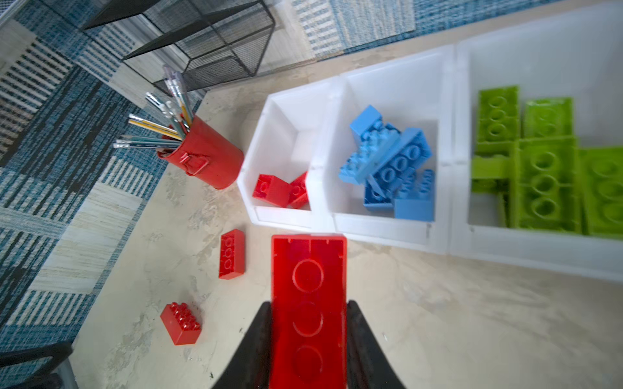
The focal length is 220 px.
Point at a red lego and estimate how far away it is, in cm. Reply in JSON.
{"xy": [308, 351], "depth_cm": 8.0}
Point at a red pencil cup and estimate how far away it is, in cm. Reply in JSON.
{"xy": [206, 156], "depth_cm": 37.5}
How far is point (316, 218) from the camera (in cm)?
24.7
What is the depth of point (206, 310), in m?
0.336
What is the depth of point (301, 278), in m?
0.083
